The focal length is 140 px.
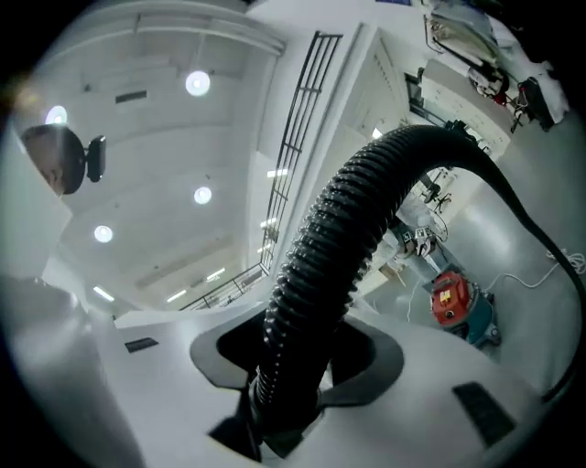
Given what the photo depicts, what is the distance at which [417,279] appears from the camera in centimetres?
156.0

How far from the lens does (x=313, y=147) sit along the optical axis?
7.876 feet

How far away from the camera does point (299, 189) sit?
3089 mm
